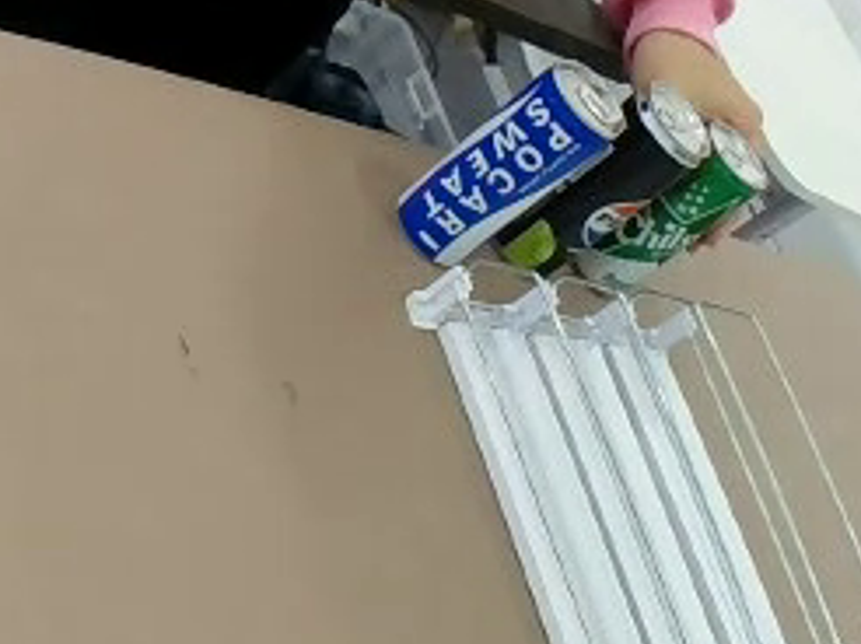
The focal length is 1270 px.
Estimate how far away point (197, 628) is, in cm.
48.7
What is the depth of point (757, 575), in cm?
78.8
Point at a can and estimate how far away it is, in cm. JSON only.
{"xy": [558, 124], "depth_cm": 63.8}
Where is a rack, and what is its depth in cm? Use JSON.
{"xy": [635, 414], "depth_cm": 77.3}
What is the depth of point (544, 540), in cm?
65.3
